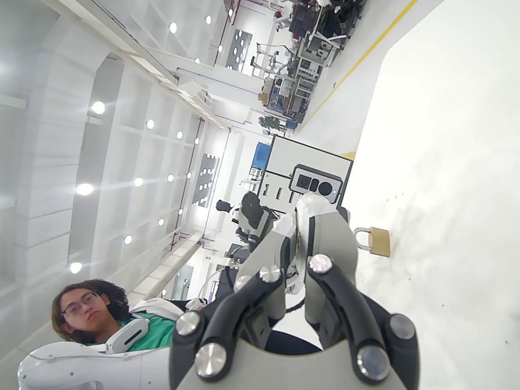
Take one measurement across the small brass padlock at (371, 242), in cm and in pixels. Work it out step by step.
Actual size ≈ 4.2 cm
Endpoints: (371, 227), (371, 253)
Size in pixels = 253 − 227 = 26 px
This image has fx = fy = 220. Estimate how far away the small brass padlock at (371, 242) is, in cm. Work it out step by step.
Distance from the camera = focal length × actual size / size in pixels = 220 × 4.2 / 26 = 35.5 cm
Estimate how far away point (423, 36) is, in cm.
38.2
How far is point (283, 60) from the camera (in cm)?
581.8
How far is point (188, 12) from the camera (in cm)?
430.8
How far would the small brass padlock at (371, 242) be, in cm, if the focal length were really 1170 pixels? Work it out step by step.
Distance from the camera = focal length × actual size / size in pixels = 1170 × 4.2 / 26 = 189.0 cm
